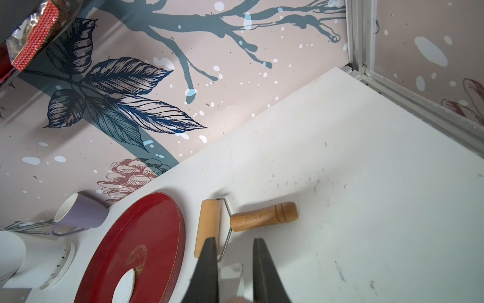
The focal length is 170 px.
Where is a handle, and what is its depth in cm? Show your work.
Pixel: (278, 213)
Endpoints: (230, 222), (297, 210)
Size in pixels = sqrt((297 - 230)^2 + (222 - 210)^2) = 68 px
Actual size ≈ 11.6 cm
Distance from the camera = focal length * actual size / size in pixels = 170 * 11.6 / 68 = 29.0 cm
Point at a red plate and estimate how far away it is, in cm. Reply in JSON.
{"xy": [142, 244], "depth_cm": 41.3}
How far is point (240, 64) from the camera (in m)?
0.422
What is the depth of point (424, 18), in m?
0.272
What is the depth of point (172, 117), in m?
0.467
